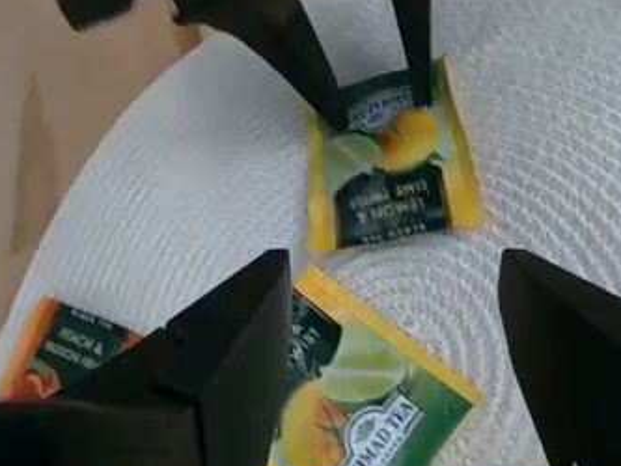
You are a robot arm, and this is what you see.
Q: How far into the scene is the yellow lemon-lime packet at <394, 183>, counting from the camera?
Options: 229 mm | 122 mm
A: 229 mm
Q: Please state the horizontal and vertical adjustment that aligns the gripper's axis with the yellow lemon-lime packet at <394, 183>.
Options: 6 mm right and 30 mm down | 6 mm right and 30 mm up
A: 6 mm right and 30 mm down
